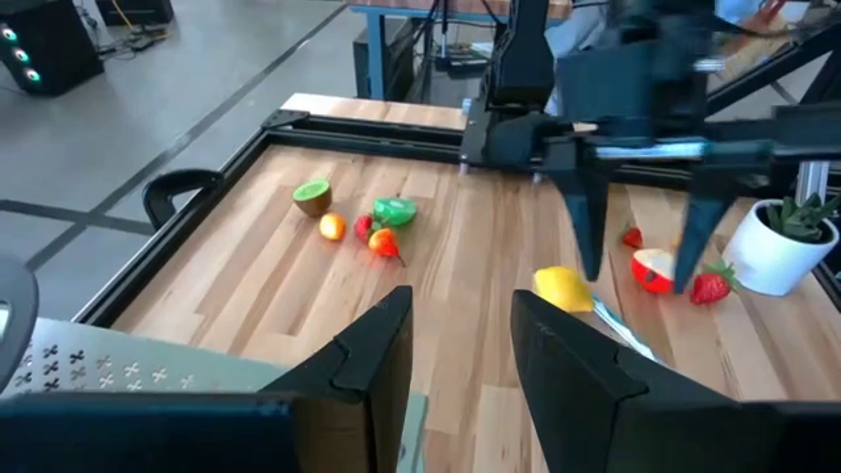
Is the small red strawberry near <714, 283> narrow enough for the fingers, given they open to 2 centimeters? True or false?
Answer:
False
I need the green fruit slice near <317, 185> at the small red strawberry near <714, 283>. Do I move it left or right in the picture?
Answer:
Right
Tell me whether the small red strawberry near <714, 283> needs to go down or up in the image to reach the green fruit slice.
Answer:
Up
